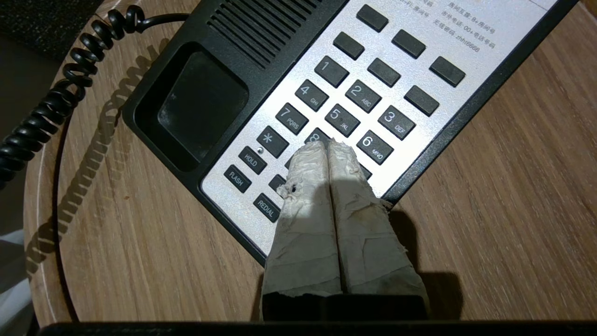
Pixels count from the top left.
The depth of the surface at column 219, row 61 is 16.2cm.
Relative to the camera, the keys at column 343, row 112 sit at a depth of 14.3cm.
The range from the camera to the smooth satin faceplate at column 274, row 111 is 15.3cm.
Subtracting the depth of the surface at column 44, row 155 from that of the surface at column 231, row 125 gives -5.5cm.
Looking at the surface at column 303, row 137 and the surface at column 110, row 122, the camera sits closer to the surface at column 303, row 137.
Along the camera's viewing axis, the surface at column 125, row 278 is 19.3cm out.
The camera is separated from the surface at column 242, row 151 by 15.5cm.
